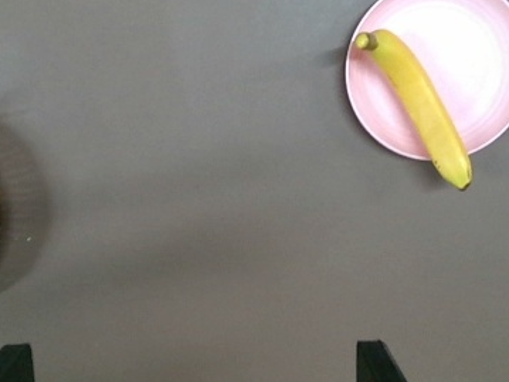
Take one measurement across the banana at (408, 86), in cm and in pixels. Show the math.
Physical size ≈ 18.6 cm
Edges: (373, 31), (471, 182)
Size in pixels = sqrt((471 - 373)^2 + (182 - 31)^2) = 180 px
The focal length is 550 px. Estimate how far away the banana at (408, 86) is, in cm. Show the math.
Distance = focal length * physical size / size in pixels = 550 * 18.6 / 180 = 56.8 cm
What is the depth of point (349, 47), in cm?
59.9
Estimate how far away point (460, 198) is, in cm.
62.8
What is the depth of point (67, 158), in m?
0.66
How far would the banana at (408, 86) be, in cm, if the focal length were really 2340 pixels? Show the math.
Distance = focal length * physical size / size in pixels = 2340 * 18.6 / 180 = 241.8 cm
